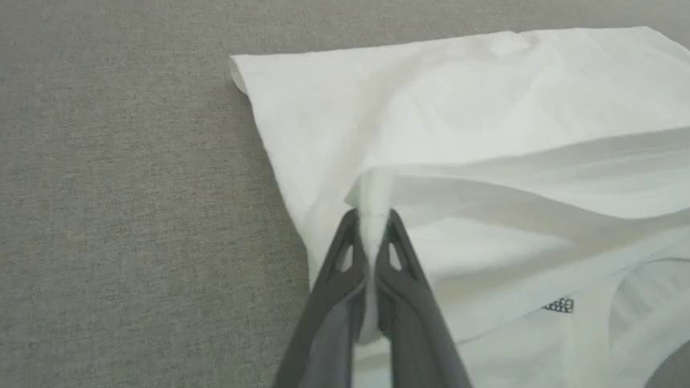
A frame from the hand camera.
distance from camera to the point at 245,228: 7 inches.
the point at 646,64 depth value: 12 inches.
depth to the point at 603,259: 8 inches.
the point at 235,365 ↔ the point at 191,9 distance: 10 inches.
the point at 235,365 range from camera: 6 inches.
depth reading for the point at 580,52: 12 inches.
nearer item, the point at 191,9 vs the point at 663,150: The point at 663,150.
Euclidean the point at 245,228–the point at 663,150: 9 inches.
